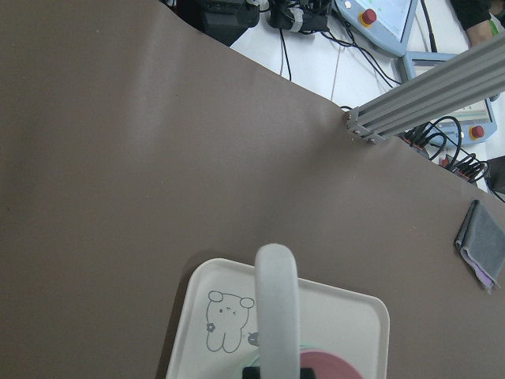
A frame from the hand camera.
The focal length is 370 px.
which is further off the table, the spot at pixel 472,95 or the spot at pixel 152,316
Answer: spot at pixel 472,95
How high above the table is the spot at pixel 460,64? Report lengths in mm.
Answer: 189
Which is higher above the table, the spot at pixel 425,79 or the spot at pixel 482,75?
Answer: spot at pixel 482,75
